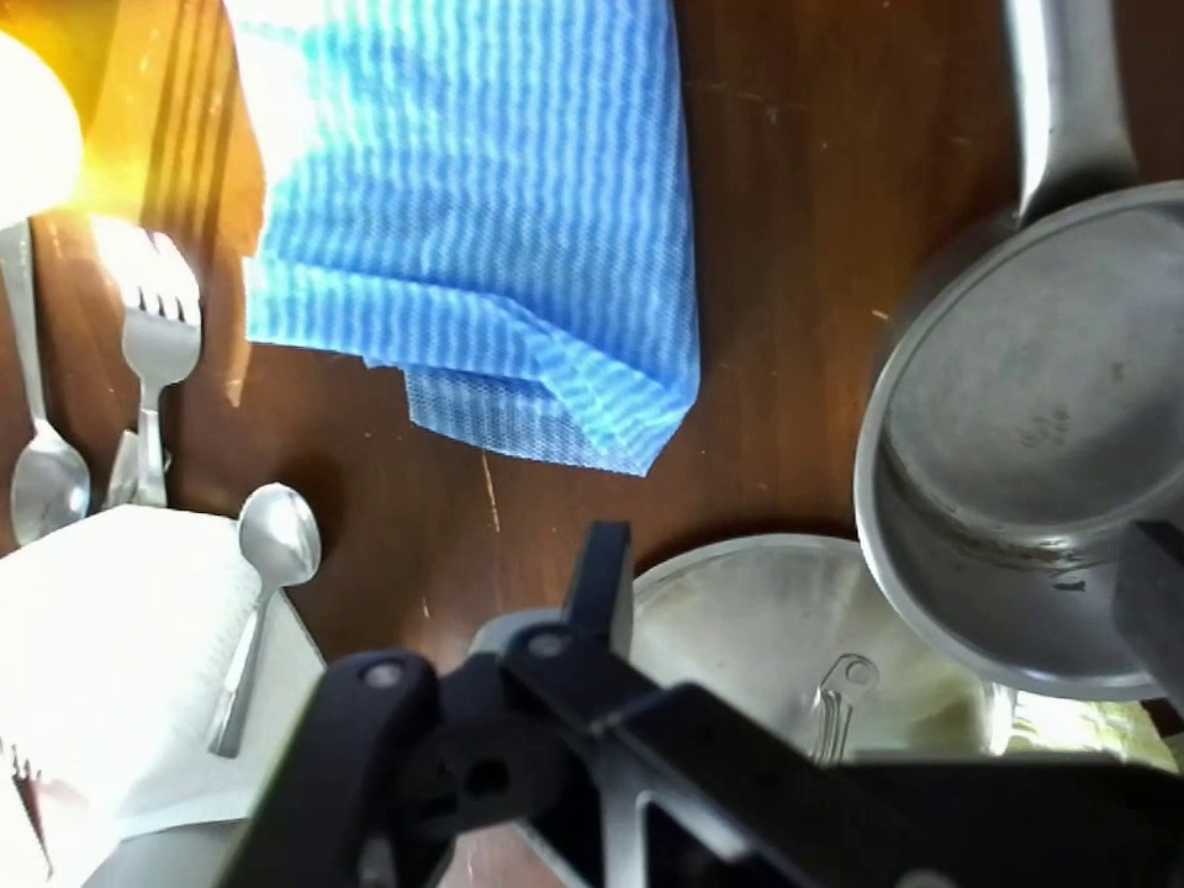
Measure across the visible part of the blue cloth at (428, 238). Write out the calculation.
Physical size ~ 14.2 cm
Opposite edges: (263, 238), (693, 238)
Size in pixels = 693 - 263 = 430 px
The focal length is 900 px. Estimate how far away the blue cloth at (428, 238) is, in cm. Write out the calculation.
Distance = focal length * physical size / size in pixels = 900 * 14.2 / 430 = 29.7 cm
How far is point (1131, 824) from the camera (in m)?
0.09
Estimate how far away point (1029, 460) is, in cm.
32.7
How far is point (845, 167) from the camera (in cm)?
29.5
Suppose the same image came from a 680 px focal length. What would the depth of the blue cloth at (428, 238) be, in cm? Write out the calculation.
Distance = focal length * physical size / size in pixels = 680 * 14.2 / 430 = 22.5 cm
